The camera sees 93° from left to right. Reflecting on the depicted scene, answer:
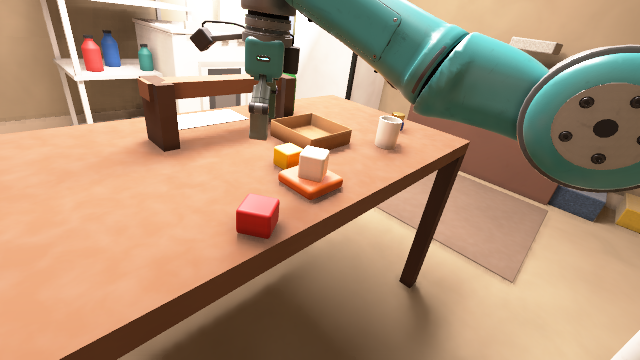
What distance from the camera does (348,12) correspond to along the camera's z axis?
31.8cm

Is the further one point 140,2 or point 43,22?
point 43,22

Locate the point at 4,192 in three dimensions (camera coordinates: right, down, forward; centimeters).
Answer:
(-55.4, 2.2, 53.1)

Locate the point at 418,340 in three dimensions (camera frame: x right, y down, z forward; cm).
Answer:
(39.7, 64.7, 121.9)

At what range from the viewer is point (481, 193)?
95.28 inches

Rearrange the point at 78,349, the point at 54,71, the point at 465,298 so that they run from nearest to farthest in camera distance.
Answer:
the point at 78,349
the point at 465,298
the point at 54,71

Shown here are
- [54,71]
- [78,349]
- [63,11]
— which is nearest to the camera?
[78,349]

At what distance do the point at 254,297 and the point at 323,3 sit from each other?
4.025 feet

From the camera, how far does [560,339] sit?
1.310m

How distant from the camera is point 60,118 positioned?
244.1 cm

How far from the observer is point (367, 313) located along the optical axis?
1.301 metres

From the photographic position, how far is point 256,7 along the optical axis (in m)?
0.384

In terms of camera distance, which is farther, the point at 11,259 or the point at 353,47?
the point at 11,259

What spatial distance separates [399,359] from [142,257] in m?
1.056

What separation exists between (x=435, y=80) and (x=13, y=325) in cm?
51.4

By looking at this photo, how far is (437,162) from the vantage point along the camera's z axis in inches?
37.61

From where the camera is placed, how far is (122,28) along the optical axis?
250.1 centimetres

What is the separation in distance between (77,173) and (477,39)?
72.7cm

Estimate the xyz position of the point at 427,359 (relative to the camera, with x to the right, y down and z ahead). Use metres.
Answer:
(0.410, 0.685, 1.153)

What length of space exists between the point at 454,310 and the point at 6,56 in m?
3.222

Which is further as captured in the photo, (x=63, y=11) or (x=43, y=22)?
(x=43, y=22)

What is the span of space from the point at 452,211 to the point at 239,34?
2032mm

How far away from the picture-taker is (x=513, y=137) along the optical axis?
10.77 inches
